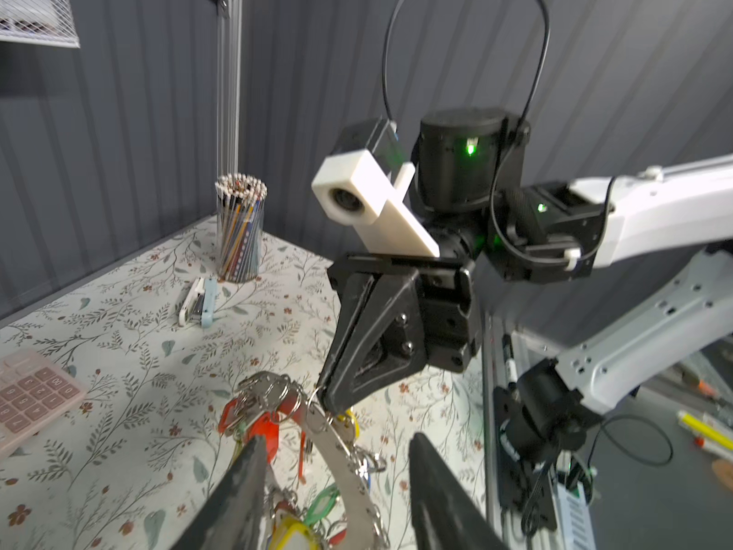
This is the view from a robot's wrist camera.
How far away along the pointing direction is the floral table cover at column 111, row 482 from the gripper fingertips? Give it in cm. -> Estimated 15 cm.
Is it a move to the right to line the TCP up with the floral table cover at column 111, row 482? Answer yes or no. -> no
